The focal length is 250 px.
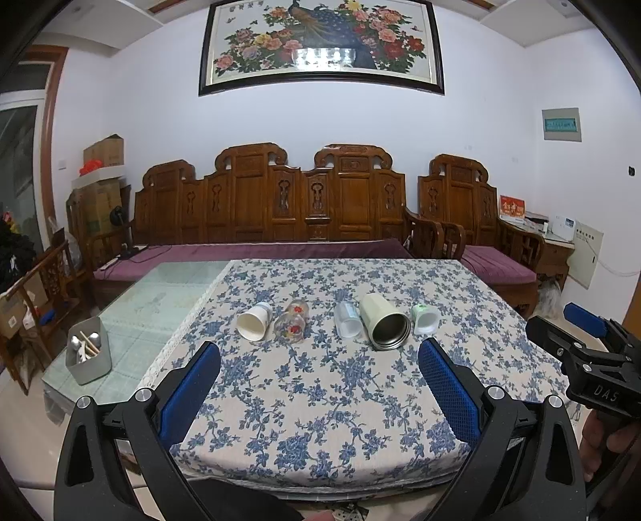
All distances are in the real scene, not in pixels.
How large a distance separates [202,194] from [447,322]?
169.0cm

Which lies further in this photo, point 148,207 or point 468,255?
point 148,207

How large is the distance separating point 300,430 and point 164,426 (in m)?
0.334

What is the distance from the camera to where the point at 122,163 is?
4.838 ft

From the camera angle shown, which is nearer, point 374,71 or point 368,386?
point 368,386

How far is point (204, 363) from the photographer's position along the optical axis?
96 mm

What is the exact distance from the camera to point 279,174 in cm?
153.7

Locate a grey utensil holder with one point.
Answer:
(87, 356)

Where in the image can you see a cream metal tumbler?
[384,327]

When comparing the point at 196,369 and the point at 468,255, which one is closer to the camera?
the point at 196,369

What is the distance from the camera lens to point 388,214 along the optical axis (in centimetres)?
156.7

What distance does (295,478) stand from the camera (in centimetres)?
25.9

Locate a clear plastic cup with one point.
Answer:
[347,319]

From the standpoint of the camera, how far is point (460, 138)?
4.620 feet

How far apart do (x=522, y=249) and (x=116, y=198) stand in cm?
303.9

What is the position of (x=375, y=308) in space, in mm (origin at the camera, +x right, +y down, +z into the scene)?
(119, 77, 517)

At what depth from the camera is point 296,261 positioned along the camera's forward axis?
0.967 meters

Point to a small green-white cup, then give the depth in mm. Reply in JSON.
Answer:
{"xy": [425, 319], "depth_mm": 538}

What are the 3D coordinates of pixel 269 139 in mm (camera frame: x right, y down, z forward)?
(-349, -908, 1482)

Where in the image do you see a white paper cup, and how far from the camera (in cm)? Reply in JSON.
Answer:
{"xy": [253, 322], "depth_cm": 51.7}

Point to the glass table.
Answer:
(160,292)

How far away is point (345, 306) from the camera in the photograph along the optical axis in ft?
1.840

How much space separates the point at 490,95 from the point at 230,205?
224.4cm
